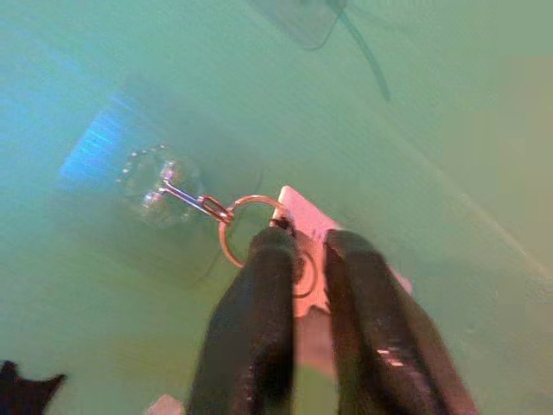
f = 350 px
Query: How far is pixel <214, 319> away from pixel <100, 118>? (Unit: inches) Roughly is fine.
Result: Around 3 in.
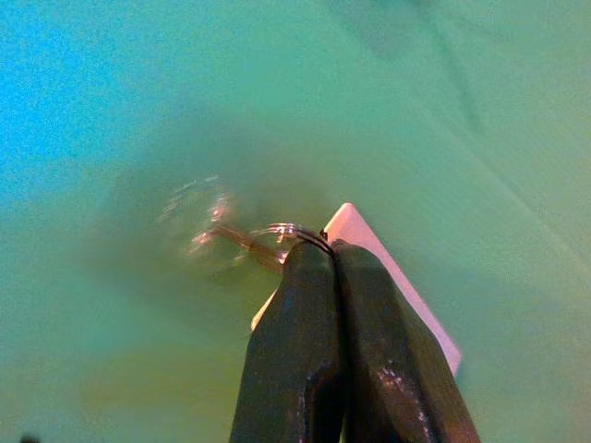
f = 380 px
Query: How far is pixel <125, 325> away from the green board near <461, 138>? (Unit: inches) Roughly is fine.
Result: Around 5 in.
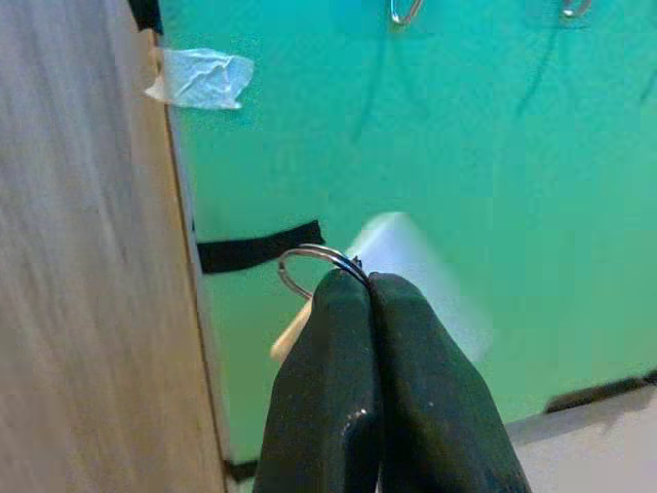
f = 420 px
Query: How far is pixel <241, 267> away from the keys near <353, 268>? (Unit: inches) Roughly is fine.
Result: Around 5 in.
